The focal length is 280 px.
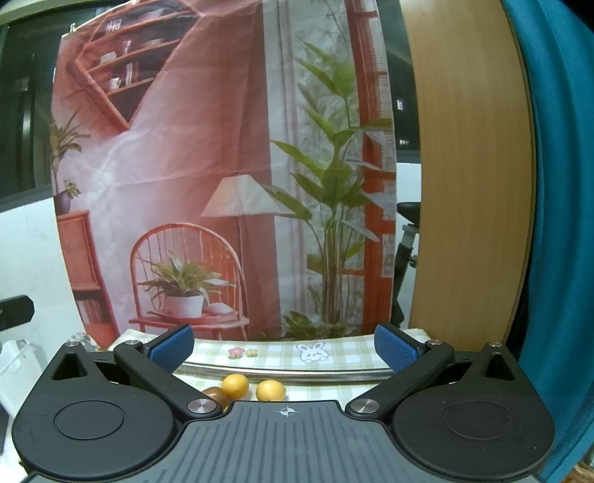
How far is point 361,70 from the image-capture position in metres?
0.618

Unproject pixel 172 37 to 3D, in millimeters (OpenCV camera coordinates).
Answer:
(-385, -744, 644)

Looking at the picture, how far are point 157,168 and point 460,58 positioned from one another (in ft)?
3.030

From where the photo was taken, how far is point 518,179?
39.3 cm

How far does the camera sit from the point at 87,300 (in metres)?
0.915

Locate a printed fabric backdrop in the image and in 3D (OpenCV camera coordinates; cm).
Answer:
(208, 156), at (-24.1, -31.6, 78.6)

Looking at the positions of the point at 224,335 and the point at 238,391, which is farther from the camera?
the point at 224,335

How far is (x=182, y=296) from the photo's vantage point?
0.926 meters

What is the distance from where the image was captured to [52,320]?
3.142ft

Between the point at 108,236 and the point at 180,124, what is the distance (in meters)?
0.468

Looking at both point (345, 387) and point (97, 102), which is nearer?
point (345, 387)

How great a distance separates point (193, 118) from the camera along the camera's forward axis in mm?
744

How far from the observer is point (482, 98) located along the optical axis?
420 millimetres

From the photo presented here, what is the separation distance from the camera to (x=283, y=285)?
3.000ft

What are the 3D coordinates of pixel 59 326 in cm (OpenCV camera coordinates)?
(-109.1, 32.2, 96.6)

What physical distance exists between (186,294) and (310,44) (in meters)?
0.905

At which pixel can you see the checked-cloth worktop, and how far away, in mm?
[334, 353], 696 mm

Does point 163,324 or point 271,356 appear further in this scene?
point 163,324

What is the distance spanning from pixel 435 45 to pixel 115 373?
2.754 feet
